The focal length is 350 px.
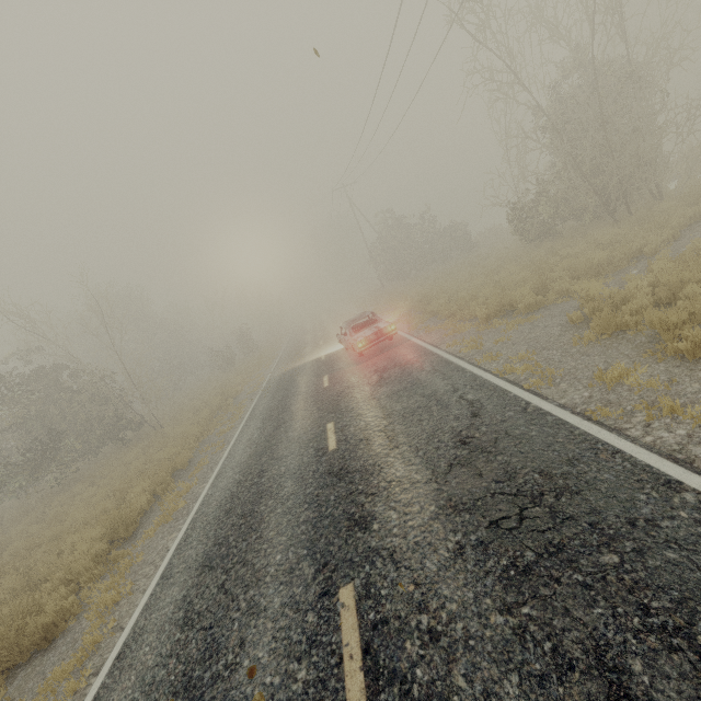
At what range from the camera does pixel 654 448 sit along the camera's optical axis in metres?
4.01

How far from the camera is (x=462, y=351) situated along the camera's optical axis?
32.7 ft

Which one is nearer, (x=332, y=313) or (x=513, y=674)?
(x=513, y=674)

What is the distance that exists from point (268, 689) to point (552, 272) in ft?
44.6

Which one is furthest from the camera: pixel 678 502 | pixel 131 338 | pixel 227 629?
pixel 131 338

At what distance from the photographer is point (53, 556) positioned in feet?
30.4

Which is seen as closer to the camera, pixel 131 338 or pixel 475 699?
pixel 475 699

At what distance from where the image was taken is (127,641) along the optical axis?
5012 mm

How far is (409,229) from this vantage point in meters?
34.4

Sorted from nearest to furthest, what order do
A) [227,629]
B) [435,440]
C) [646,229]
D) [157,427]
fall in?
[227,629], [435,440], [646,229], [157,427]

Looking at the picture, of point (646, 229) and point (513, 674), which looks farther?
point (646, 229)

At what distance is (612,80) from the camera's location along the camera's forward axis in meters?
15.5

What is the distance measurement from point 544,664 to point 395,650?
47.4 inches

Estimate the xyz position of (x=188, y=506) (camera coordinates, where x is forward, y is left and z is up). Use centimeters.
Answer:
(884, 407, -393)

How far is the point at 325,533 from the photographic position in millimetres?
4965

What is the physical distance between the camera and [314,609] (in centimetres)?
387

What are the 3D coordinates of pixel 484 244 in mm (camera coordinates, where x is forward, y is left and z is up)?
(30672, -11742, 9249)

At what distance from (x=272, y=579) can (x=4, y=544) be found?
48.4 feet

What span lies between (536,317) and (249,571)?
9.00 metres

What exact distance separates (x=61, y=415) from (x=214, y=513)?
58.0 ft

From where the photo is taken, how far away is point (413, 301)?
20109 millimetres

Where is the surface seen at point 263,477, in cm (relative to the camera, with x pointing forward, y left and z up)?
(780, 194, -281)

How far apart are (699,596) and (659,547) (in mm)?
438
